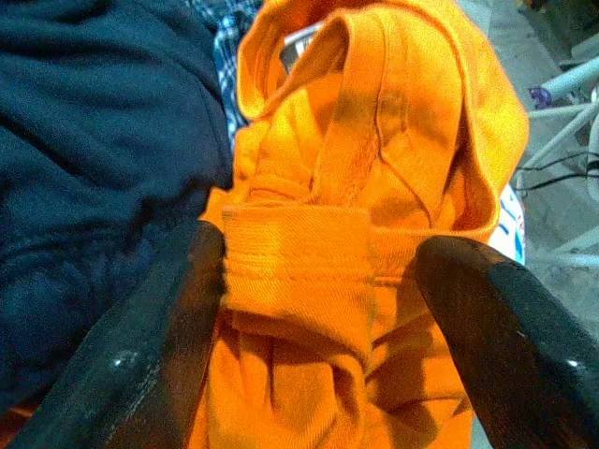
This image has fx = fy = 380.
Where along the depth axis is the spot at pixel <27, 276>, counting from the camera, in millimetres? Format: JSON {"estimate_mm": 98}
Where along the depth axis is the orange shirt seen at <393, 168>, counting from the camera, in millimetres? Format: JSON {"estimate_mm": 114}
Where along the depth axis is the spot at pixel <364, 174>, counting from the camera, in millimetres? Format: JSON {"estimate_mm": 114}
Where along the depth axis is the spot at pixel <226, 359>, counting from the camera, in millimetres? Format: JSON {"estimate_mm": 99}
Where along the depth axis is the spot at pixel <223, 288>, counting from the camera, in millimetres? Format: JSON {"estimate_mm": 94}
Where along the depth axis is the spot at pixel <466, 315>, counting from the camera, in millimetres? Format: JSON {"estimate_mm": 81}
